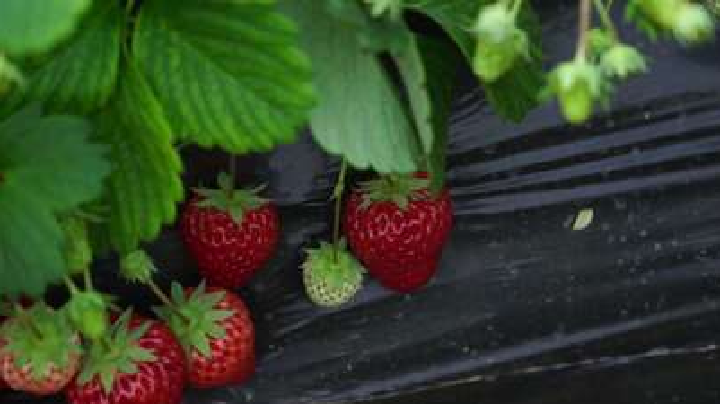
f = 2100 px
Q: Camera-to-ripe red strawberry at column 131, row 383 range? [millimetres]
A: 608
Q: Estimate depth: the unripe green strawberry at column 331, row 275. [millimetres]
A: 648
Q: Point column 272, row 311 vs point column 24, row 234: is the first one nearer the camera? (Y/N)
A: N
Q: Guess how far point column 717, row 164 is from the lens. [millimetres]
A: 684
